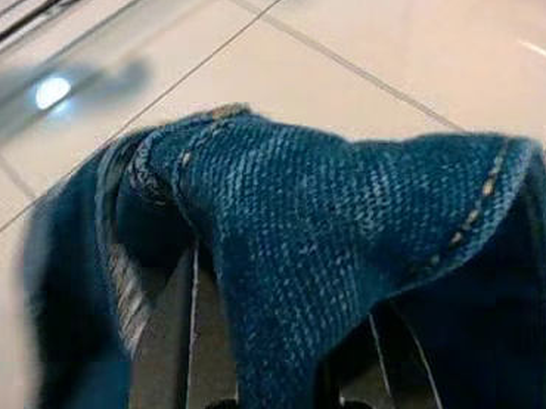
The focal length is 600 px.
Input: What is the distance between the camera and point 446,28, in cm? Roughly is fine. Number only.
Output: 99
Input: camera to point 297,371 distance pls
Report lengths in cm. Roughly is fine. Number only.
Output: 7
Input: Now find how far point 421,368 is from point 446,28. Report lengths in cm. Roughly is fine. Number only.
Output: 100
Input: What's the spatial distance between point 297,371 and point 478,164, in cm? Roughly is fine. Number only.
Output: 3
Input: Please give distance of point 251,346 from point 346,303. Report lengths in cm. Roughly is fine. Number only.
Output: 1
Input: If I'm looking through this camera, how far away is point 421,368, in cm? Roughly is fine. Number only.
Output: 7
